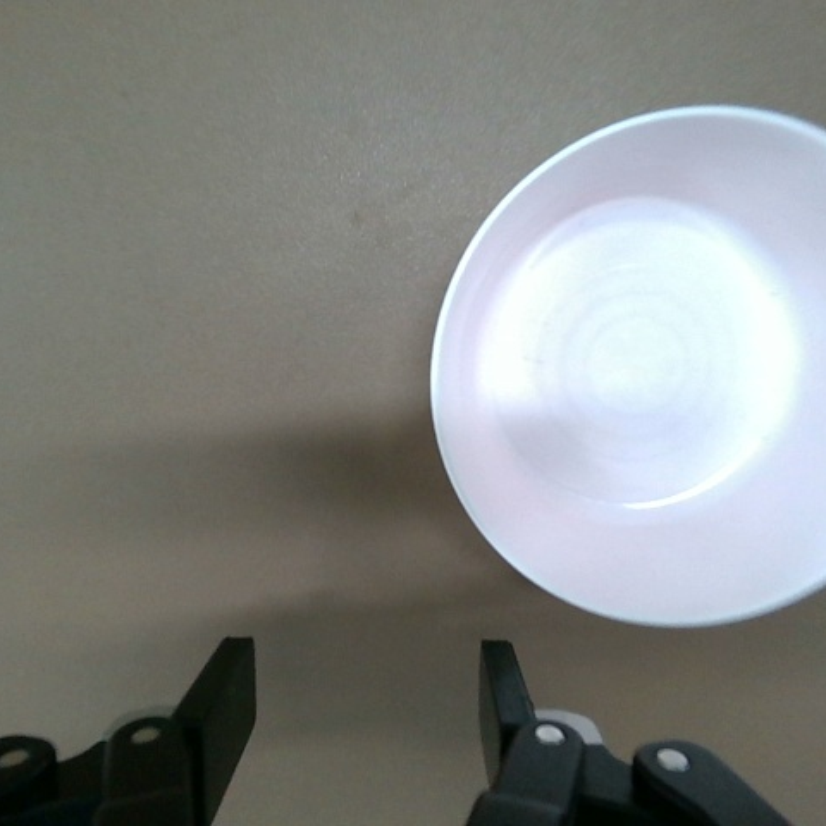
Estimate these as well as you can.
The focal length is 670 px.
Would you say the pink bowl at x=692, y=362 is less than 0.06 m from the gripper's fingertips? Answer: No
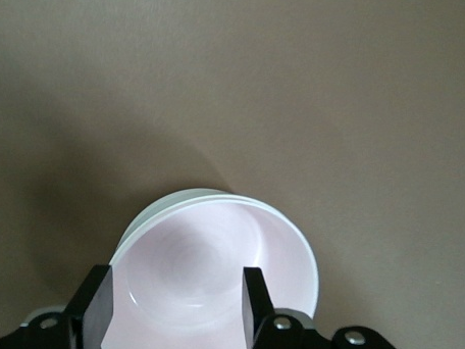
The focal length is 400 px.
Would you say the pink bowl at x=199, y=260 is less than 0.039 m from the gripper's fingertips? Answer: No
